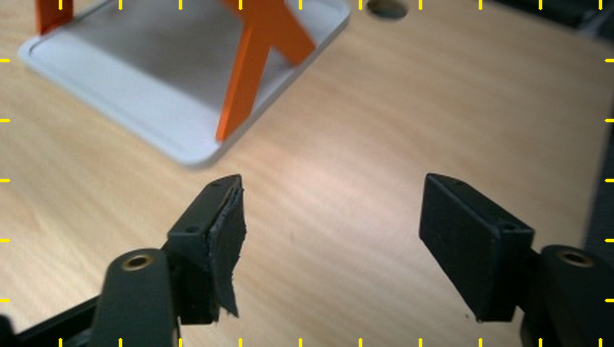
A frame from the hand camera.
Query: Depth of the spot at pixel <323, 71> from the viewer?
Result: about 316 mm
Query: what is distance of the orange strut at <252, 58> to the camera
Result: about 230 mm
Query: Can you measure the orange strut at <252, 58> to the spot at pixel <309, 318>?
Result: about 185 mm
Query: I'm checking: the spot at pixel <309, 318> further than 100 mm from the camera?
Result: yes
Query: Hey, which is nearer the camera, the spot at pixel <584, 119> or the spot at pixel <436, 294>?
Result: the spot at pixel <436, 294>
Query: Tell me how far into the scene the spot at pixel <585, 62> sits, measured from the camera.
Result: about 335 mm
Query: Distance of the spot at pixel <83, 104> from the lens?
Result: about 284 mm
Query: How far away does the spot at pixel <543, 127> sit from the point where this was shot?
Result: about 289 mm
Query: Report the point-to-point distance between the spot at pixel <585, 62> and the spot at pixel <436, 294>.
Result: about 316 mm
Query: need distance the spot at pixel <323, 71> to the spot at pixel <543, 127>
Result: about 213 mm
